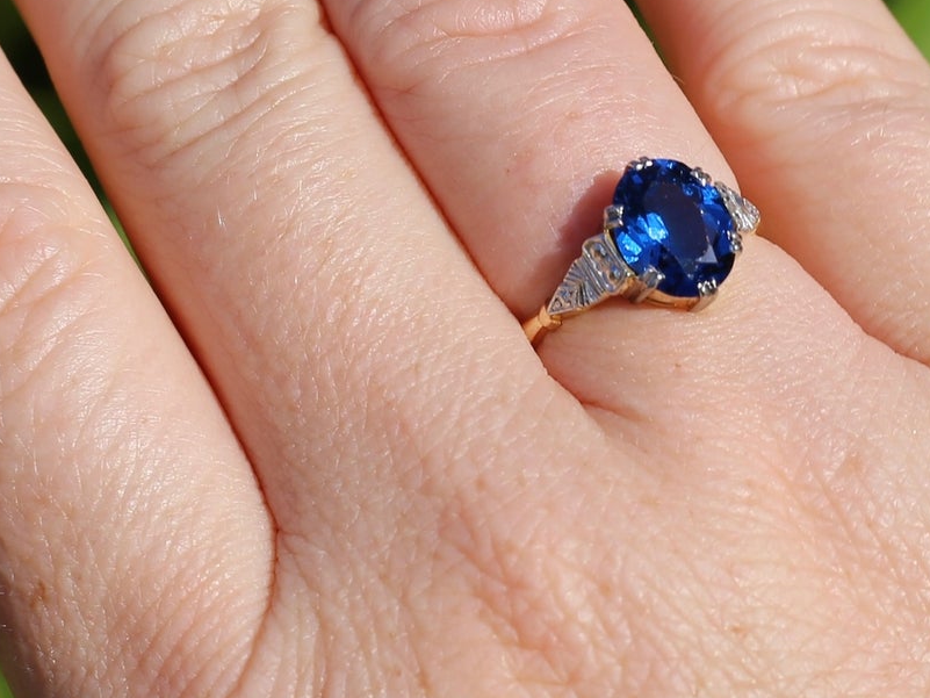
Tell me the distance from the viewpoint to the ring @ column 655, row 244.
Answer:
0.188 m
